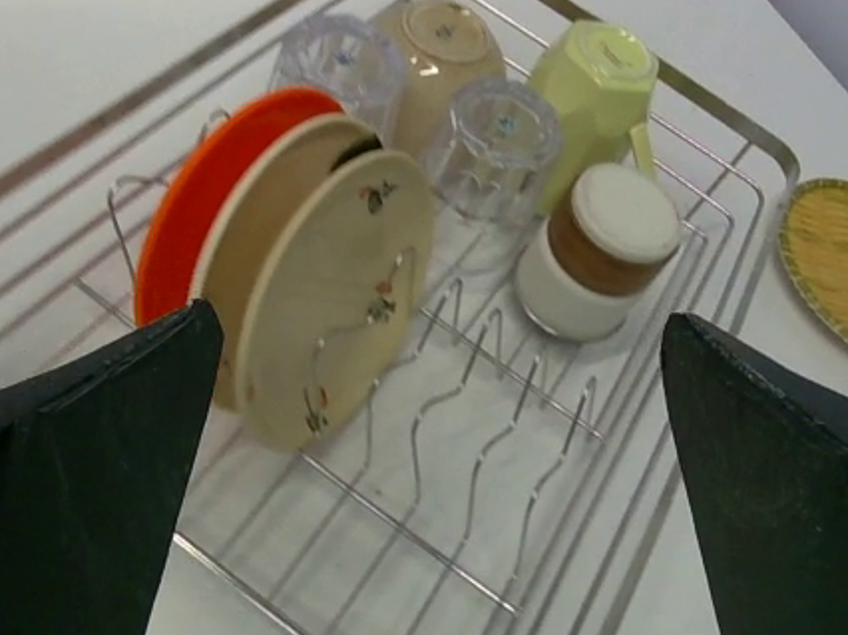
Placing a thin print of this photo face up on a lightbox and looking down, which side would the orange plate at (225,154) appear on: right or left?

left

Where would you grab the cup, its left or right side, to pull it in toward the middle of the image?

left

